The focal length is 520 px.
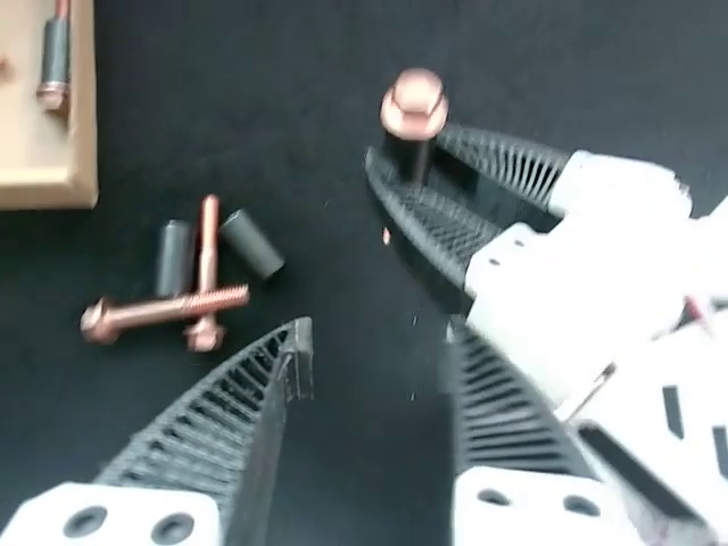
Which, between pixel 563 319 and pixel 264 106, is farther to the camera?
pixel 264 106

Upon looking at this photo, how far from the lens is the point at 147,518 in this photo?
6.9 centimetres

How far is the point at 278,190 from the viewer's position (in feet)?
0.904

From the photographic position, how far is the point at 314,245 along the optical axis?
275mm

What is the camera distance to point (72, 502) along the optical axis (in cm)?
7.2

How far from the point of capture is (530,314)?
0.422 feet

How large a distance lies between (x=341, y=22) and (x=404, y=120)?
0.178 m

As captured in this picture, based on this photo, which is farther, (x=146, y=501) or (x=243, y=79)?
(x=243, y=79)

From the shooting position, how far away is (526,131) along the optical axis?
313 mm

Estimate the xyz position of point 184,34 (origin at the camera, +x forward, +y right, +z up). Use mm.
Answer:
(279, -90, 123)

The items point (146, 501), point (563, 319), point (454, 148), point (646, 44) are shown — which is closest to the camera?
point (146, 501)

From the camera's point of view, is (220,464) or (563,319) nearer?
(220,464)

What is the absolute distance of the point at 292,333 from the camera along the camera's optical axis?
0.122 m

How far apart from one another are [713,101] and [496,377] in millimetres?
345

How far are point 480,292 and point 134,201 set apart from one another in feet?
0.629

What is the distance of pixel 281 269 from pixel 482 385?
0.176 m

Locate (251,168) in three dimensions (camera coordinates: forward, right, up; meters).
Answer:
(0.275, -0.053, 0.051)

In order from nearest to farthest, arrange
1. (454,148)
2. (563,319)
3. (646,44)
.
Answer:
(563,319) < (454,148) < (646,44)

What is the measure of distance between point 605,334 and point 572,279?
1.6 cm

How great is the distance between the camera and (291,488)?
25.3 cm

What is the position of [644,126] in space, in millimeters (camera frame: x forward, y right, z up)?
(331, 186, 88)

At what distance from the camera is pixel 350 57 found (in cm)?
29.7

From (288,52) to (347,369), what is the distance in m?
0.177
